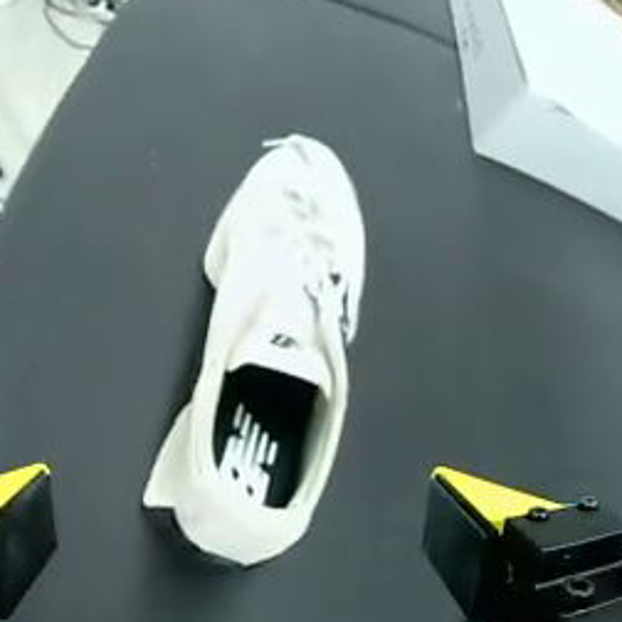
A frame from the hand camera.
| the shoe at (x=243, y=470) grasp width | 0.074 metres |
